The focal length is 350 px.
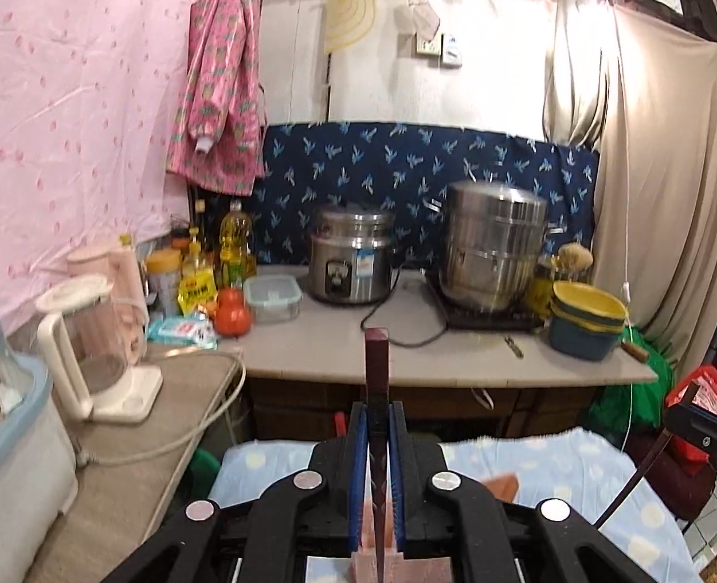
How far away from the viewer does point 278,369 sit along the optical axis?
700mm

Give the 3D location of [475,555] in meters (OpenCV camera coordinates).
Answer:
(0.019, 0.044, 0.044)

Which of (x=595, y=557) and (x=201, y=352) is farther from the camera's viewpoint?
(x=201, y=352)

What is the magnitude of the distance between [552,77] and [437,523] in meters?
1.451

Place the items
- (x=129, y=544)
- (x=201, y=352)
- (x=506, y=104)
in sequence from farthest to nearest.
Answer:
1. (x=506, y=104)
2. (x=201, y=352)
3. (x=129, y=544)

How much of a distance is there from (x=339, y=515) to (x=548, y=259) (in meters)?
1.144

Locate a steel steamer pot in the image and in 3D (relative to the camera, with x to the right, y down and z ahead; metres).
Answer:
(494, 246), at (0.329, -0.114, 0.809)

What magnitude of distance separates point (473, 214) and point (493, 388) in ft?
1.419

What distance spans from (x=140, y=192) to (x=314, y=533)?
1.074 metres

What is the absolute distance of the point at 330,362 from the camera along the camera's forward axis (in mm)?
736

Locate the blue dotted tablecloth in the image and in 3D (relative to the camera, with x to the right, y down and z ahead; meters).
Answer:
[595,475], at (0.390, 0.298, 0.426)

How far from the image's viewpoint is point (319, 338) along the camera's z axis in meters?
0.825

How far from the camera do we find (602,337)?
0.711 metres

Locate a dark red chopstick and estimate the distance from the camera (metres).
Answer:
(377, 372), 0.104 metres

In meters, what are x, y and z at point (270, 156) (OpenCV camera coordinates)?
(-0.298, -0.459, 1.110)

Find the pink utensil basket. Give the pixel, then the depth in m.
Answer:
(406, 573), 0.270 m

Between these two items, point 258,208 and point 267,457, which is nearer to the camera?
point 267,457

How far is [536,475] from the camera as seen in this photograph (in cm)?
44.9

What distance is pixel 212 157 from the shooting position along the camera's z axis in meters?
1.017

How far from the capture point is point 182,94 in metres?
0.829

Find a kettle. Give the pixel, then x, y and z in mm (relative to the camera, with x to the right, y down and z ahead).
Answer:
[96, 344], at (-451, 78, 477)

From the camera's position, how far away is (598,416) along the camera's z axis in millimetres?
850

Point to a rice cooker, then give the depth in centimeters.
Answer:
[351,260], 92.3 centimeters
